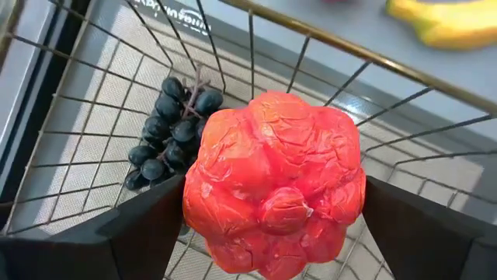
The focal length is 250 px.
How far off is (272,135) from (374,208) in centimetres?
4.9

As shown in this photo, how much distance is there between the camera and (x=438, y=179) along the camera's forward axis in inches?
8.77

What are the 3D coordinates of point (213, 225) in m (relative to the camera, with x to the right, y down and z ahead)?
(-0.013, 0.028, 0.086)

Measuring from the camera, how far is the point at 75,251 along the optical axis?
47 mm

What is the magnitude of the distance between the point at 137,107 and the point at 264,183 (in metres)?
0.206

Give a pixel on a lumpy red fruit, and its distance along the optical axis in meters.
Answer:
[276, 182], 0.085 meters

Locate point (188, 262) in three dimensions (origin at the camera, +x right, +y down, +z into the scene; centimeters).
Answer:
(-6.1, 11.7, 24.4)

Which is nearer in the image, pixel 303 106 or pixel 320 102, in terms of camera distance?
pixel 303 106

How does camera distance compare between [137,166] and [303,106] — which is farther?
[137,166]

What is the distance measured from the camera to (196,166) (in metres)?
0.093

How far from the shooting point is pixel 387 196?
8.6 centimetres

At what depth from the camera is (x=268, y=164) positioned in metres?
0.084

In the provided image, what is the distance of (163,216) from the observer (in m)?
0.083

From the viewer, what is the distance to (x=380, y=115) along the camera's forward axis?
0.743 feet

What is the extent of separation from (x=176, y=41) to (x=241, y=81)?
0.074 m

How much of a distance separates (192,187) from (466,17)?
0.804 ft

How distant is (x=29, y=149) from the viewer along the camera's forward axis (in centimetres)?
25.5
